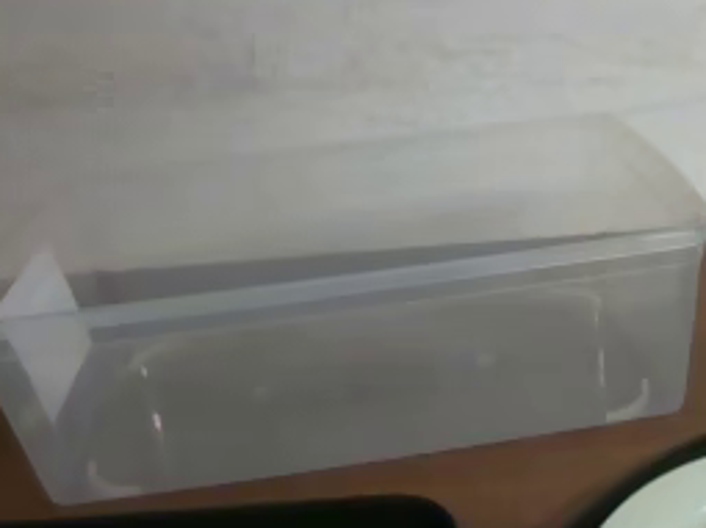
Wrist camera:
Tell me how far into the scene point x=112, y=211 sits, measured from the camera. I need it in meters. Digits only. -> 0.576
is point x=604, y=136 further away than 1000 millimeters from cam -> no
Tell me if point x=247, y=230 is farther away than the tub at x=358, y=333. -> yes
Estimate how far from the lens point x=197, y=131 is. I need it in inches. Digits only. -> 24.2
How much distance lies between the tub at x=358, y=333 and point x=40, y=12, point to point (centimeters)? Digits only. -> 34.1
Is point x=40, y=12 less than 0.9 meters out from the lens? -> yes
